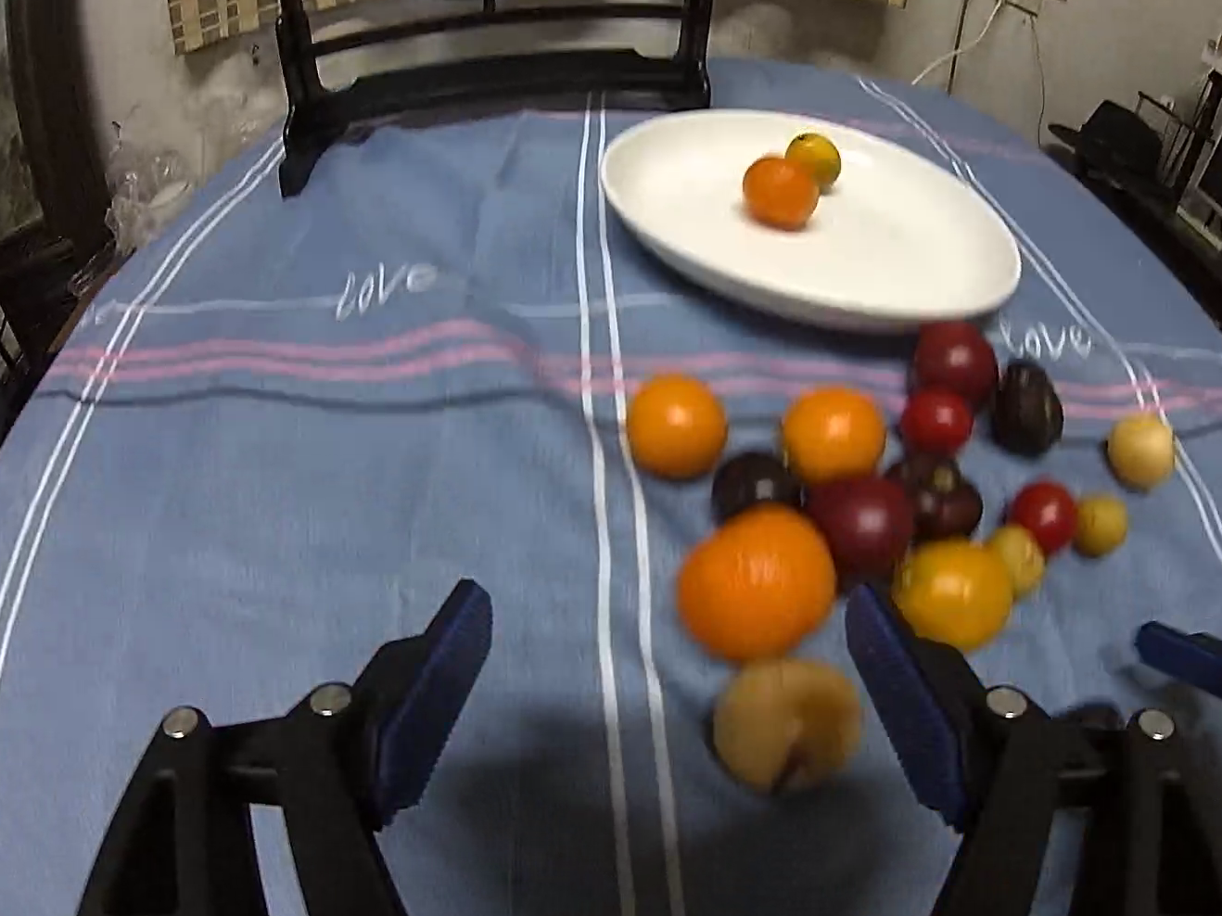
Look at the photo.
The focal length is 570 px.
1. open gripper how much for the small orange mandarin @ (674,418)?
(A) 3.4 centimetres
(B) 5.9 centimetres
(A) 3.4 centimetres
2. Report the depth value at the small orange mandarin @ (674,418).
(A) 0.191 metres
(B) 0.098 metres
(A) 0.191 metres
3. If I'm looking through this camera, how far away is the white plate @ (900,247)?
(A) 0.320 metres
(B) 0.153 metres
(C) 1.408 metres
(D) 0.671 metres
(A) 0.320 metres
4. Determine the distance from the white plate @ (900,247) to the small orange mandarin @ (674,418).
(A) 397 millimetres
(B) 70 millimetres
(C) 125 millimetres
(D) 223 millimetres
(D) 223 millimetres
